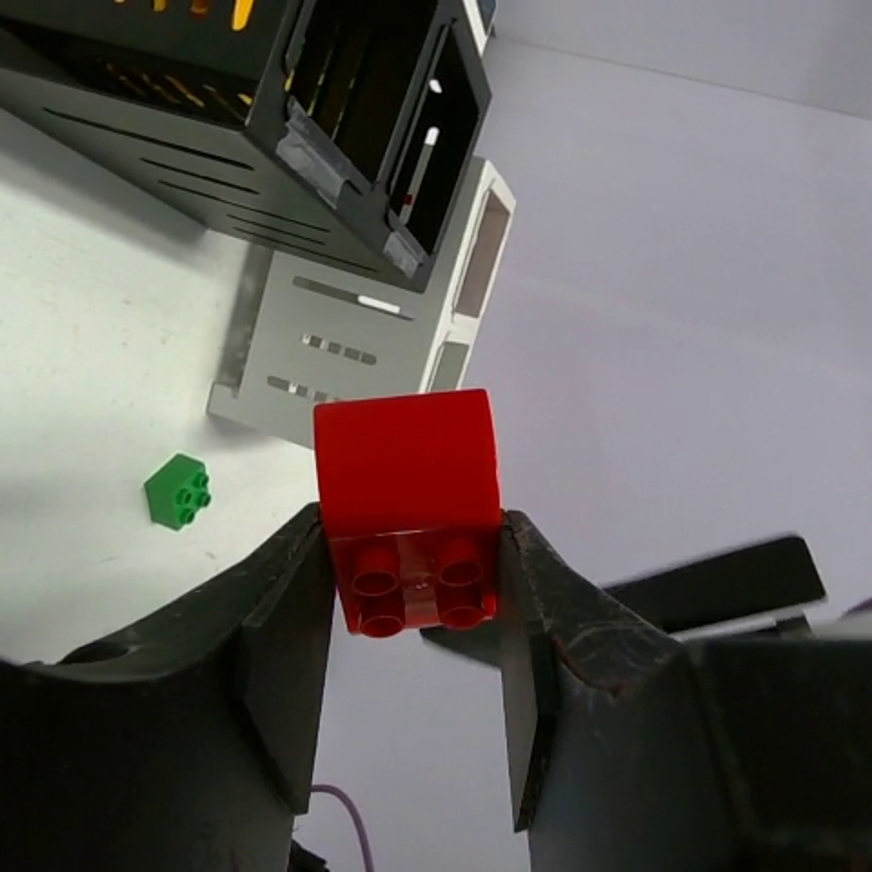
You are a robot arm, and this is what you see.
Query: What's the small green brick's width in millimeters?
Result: That'd be about 44 mm.
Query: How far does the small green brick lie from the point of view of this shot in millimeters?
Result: The depth is 415 mm.
